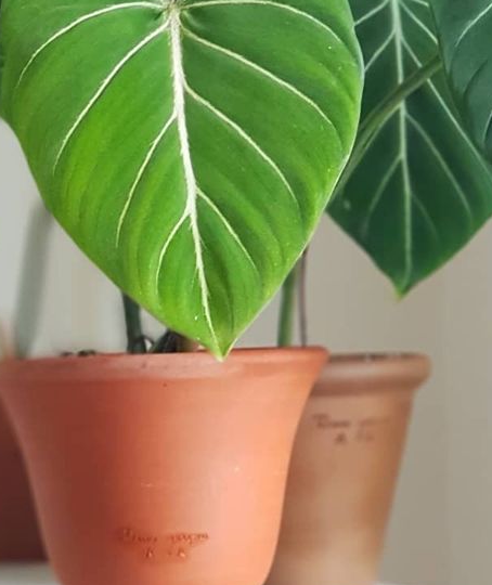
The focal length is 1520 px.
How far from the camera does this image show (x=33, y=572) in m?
1.17

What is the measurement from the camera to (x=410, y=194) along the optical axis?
90cm

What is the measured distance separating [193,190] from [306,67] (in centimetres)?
7

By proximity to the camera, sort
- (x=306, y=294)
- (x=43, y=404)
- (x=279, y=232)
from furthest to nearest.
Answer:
(x=306, y=294) > (x=43, y=404) > (x=279, y=232)

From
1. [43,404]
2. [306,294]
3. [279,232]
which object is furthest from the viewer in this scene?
[306,294]

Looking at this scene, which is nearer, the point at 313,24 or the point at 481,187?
the point at 313,24

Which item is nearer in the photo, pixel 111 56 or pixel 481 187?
pixel 111 56

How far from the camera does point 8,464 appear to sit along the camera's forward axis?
1.22m

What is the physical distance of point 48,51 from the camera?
2.12 feet

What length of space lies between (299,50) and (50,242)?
3.84ft

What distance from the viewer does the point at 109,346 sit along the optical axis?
5.65ft

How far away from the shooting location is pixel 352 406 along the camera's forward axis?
2.94 ft

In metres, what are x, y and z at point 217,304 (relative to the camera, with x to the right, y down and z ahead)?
(-0.01, 0.00, 0.61)

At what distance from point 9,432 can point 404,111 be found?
48cm

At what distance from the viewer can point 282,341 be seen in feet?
2.96

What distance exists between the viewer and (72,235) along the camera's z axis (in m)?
0.64

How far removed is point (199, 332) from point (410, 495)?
0.43 m

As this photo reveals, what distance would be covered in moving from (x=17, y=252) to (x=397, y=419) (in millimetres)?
949

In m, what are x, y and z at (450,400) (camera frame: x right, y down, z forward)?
(0.13, 0.07, 1.00)

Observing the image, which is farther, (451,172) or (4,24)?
(451,172)

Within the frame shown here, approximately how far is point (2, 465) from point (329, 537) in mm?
398

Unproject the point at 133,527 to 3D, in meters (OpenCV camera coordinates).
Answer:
(-0.06, 0.12, 0.78)

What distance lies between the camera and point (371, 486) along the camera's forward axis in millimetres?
908
